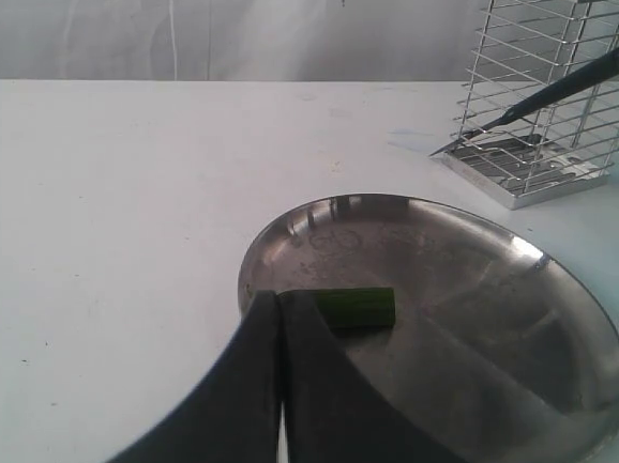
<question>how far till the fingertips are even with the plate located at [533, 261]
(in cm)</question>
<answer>About 27.5 centimetres.</answer>
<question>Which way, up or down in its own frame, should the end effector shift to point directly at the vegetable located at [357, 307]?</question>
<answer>Down.</answer>
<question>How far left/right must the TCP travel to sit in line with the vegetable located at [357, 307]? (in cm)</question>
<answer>5.1 centimetres to the right.</answer>
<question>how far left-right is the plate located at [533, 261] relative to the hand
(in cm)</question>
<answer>20.4 centimetres to the right.</answer>
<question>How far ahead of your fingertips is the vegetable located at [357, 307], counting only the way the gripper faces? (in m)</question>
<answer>About 0.190 metres.</answer>
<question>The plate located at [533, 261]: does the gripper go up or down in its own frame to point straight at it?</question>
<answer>Down.</answer>
